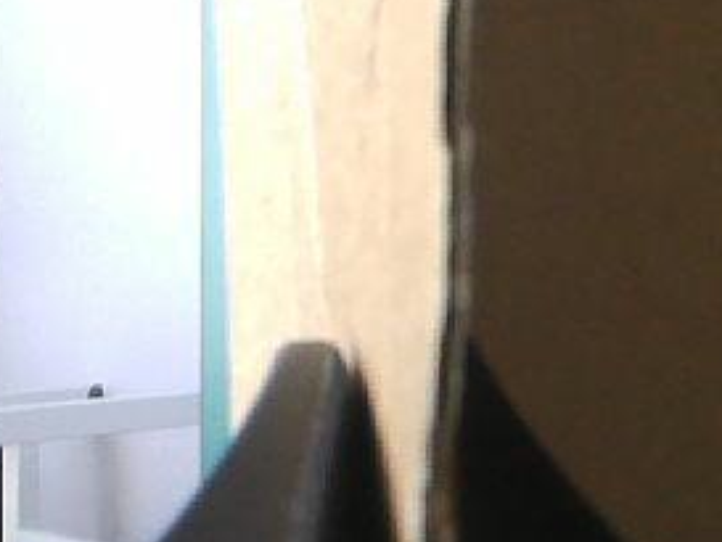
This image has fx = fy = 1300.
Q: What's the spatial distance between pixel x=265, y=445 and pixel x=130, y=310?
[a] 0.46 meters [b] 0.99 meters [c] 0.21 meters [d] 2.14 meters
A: d
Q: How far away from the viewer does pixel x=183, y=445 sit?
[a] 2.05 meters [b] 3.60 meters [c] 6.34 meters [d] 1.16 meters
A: a
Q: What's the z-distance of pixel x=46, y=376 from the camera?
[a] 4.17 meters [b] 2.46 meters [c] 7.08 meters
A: b
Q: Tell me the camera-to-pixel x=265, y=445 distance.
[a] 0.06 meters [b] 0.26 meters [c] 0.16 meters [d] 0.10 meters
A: d
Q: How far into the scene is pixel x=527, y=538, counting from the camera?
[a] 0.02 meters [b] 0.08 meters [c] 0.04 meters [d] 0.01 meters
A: b
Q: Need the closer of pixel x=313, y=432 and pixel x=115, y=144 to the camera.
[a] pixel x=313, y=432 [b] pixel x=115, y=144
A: a
